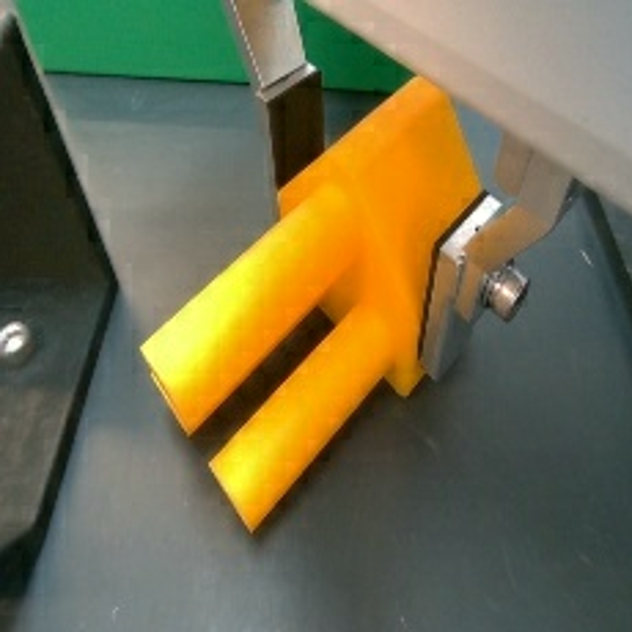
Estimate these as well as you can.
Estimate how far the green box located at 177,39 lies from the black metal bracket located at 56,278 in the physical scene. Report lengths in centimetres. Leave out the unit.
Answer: 12.7
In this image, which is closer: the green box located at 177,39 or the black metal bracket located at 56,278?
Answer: black metal bracket
